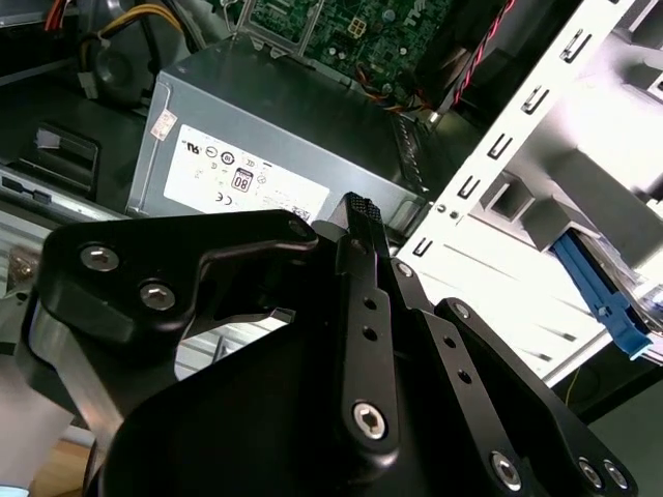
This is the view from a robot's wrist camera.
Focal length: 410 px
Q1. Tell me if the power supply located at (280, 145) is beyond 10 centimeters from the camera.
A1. Yes

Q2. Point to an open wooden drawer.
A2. This photo doesn't show any open wooden drawer.

